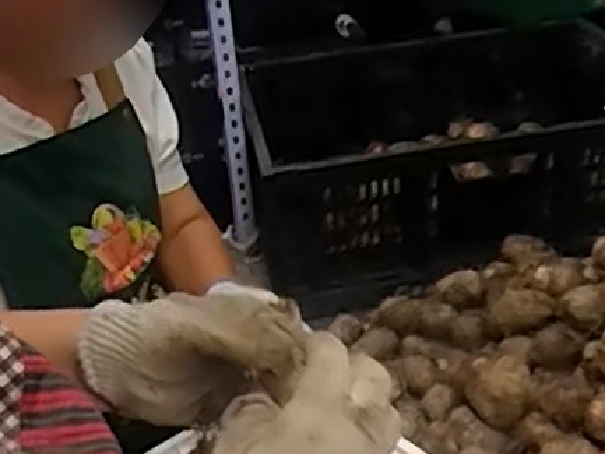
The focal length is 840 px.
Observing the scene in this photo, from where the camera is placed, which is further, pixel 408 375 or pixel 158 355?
pixel 408 375

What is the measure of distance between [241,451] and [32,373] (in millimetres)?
113

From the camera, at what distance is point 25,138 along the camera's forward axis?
862mm

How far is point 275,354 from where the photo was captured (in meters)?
0.497

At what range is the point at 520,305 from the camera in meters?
0.920

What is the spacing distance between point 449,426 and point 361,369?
0.452 meters

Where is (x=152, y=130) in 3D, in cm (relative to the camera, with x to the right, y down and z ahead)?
(-17.8, -11.5, 101.8)

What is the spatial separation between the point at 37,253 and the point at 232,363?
0.420 metres

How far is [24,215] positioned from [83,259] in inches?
3.03

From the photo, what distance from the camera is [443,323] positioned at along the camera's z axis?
1005 mm

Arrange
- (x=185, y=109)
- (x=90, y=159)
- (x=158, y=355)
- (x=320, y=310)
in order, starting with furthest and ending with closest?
(x=185, y=109)
(x=320, y=310)
(x=90, y=159)
(x=158, y=355)

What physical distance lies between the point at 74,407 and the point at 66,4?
530 mm

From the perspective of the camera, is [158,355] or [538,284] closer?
[158,355]

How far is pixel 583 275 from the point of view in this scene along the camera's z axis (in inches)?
36.30

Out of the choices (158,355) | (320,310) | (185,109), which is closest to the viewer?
(158,355)

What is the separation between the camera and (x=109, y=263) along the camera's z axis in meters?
0.922

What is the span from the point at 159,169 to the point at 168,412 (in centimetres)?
52.2

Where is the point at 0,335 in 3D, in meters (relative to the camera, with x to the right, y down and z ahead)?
(-0.153, 0.055, 0.435)

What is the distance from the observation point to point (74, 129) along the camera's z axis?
35.76 inches

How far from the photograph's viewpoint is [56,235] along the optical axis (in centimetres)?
87.4

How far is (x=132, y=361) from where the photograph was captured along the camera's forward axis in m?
0.530

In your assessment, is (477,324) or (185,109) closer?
(477,324)

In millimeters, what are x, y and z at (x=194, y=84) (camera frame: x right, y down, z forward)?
(-247, -328, 1953)
